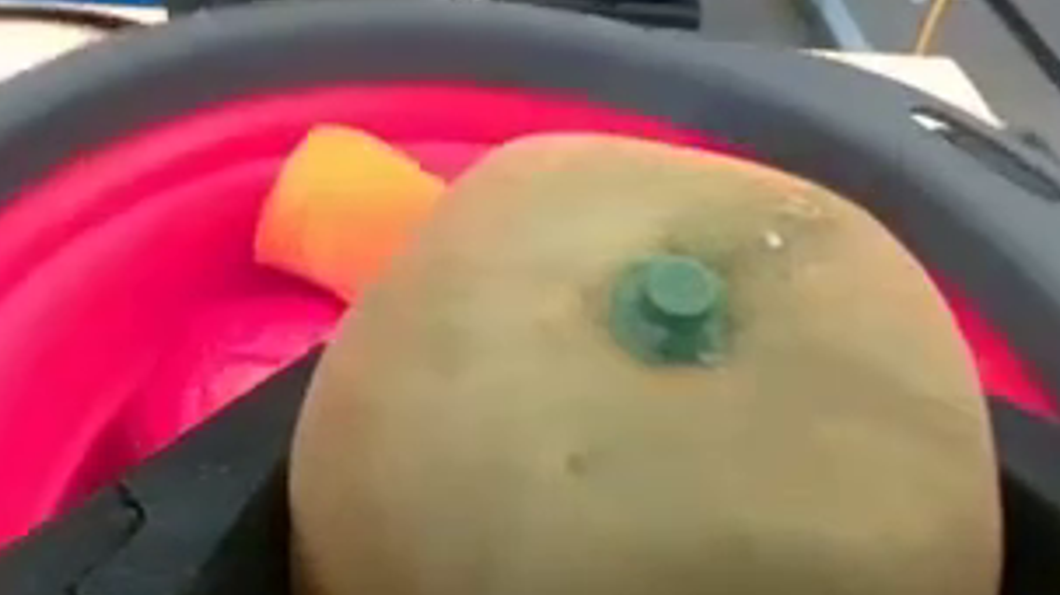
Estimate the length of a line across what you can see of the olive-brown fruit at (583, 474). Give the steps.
True span ~ 4.7 cm
Edge pixels: (288, 474), (998, 474)
Apparent span = 998 - 288 = 710 px
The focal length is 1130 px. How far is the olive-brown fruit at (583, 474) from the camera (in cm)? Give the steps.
Depth = focal length * true span / apparent span = 1130 * 4.7 / 710 = 7.5 cm
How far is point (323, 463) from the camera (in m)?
0.08
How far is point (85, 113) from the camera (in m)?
0.19
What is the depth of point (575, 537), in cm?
6.8
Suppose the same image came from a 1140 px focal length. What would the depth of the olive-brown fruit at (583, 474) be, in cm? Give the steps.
Depth = focal length * true span / apparent span = 1140 * 4.7 / 710 = 7.5 cm
